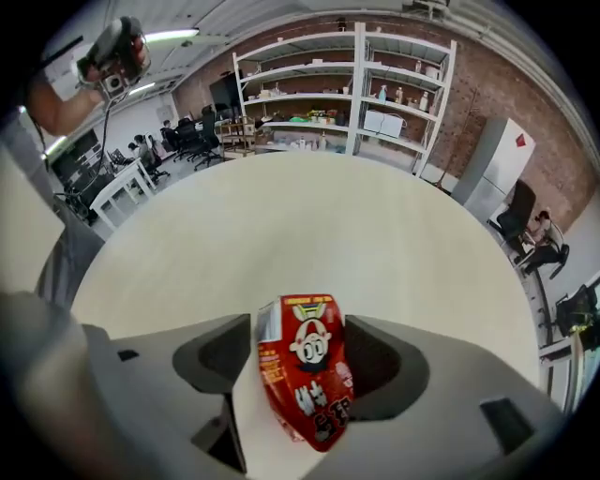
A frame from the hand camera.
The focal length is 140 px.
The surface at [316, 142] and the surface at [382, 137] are 44 inches apart.
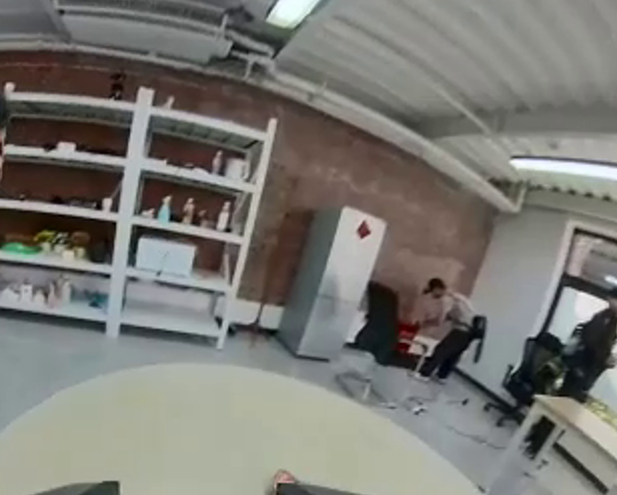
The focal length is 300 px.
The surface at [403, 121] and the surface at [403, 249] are 64 inches apart.
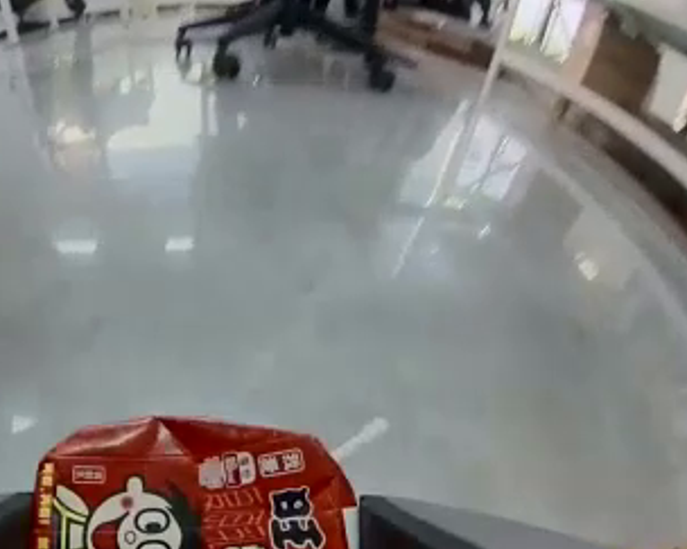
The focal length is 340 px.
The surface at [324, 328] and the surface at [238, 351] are 3 inches apart.
